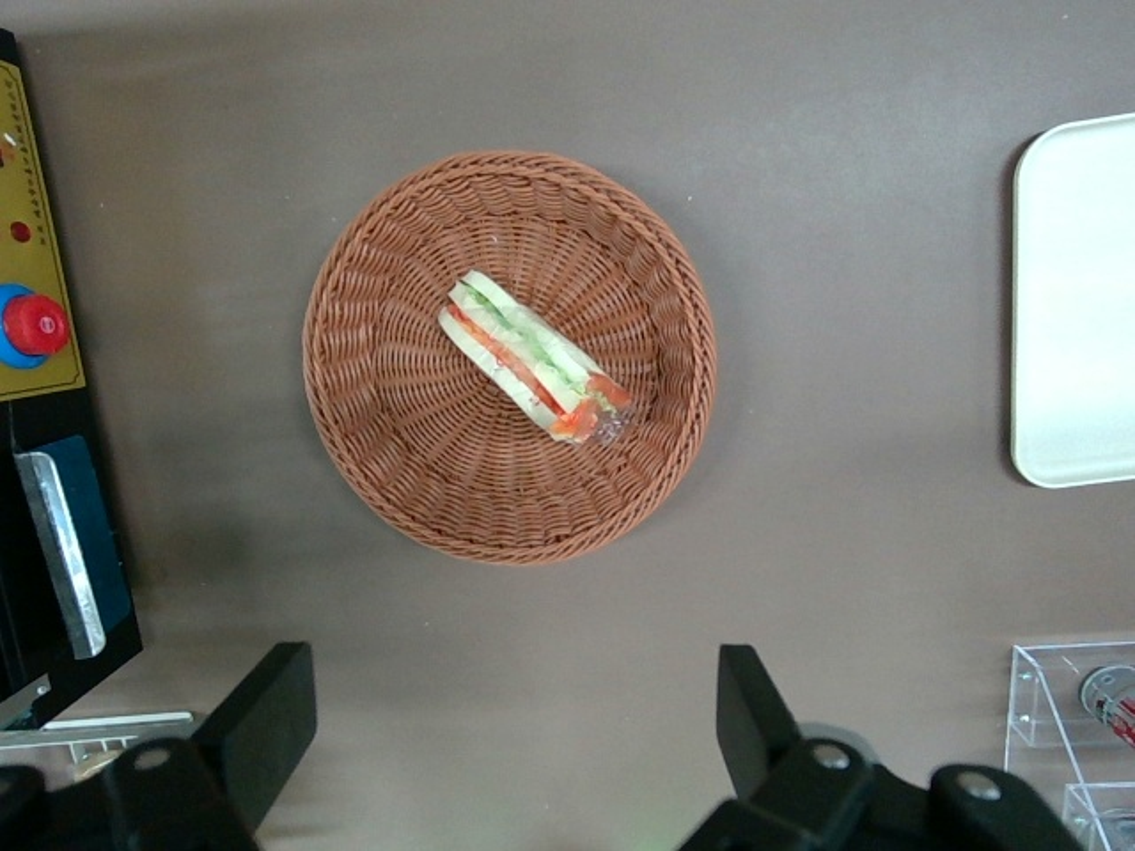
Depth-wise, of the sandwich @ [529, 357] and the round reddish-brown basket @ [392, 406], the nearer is the sandwich.
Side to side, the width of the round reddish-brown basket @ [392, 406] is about 292 mm.
